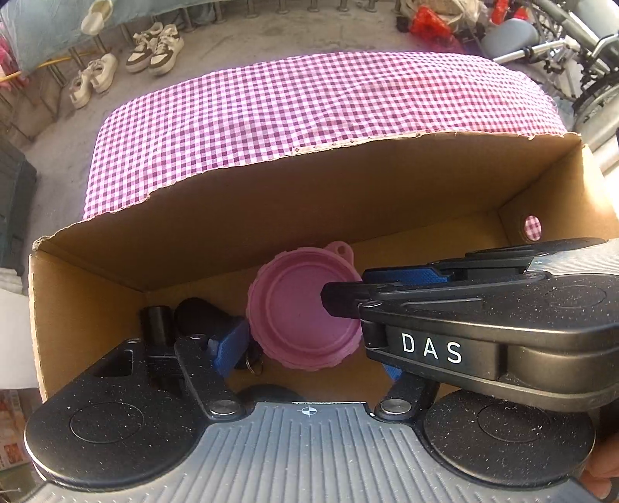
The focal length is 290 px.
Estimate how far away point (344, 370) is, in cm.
16.6
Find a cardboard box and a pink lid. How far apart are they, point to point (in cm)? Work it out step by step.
Cardboard box: at (418, 199), depth ≈ 14.5 cm
Pink lid: at (291, 324), depth ≈ 14.4 cm
Gap across the image ≈ 9.3 cm
Depth gap = 14.5 - 14.4 = 0.1 cm
Straight-line distance = √(gap across the image² + depth gap²) = √(9.3² + 0.1²) = 9.3 cm
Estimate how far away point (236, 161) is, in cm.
21.0
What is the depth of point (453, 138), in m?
0.094
